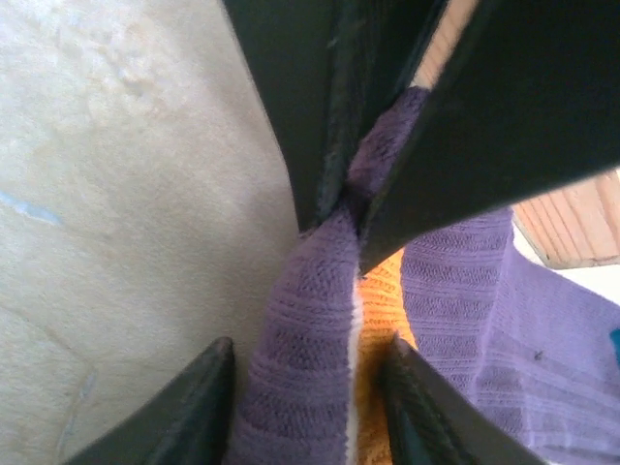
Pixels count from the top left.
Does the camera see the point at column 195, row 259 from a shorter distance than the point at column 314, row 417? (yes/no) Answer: no
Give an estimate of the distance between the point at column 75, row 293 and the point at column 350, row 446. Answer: 2.7 inches
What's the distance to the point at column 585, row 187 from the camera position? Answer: 6.4 inches
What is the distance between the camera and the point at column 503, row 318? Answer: 6.1 inches
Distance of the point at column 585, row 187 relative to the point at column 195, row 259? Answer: 6.4 inches
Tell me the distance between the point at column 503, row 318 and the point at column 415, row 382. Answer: 3.9 inches
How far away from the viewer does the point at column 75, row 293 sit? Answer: 3.3 inches
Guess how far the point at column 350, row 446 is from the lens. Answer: 3.2 inches
